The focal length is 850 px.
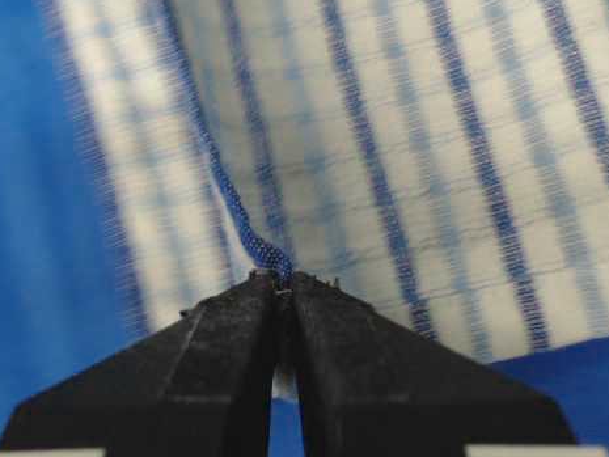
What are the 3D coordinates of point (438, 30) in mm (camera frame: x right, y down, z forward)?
(34, -50, 219)

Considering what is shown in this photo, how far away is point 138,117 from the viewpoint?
220 mm

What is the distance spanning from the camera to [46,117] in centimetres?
23.2

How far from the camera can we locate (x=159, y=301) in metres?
0.211

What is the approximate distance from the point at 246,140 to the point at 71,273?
0.193 ft

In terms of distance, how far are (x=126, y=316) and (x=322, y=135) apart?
68 millimetres

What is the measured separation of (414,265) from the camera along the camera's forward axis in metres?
0.207

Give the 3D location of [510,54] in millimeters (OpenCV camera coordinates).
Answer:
(51, -43, 216)

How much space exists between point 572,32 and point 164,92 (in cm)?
10.3

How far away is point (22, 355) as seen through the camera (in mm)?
221

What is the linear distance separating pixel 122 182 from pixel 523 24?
0.356 feet

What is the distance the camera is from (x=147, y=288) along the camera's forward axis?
212mm

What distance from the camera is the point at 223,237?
0.211 m

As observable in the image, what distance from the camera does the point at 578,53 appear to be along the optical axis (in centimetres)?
21.3

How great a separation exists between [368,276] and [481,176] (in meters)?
0.037

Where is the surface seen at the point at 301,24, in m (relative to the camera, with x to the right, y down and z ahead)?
(-0.001, -0.053, 0.224)

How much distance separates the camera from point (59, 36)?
0.232m

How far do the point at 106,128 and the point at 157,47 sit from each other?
0.025 m
